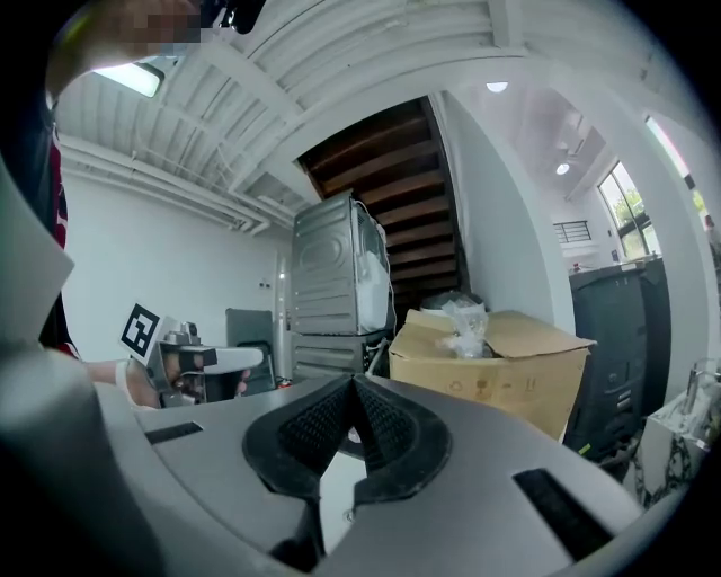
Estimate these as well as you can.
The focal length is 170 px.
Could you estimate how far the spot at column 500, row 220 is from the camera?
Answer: Approx. 0.76 m.
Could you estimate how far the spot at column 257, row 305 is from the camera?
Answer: Approx. 2.14 m.
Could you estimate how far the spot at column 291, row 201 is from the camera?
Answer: Approx. 2.06 m.
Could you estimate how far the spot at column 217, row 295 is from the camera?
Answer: Approx. 1.66 m.
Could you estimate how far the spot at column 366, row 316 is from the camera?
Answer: Approx. 0.86 m.
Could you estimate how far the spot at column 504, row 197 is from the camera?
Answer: Approx. 0.64 m.
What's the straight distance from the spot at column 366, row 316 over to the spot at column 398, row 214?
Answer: Approx. 1.31 m.
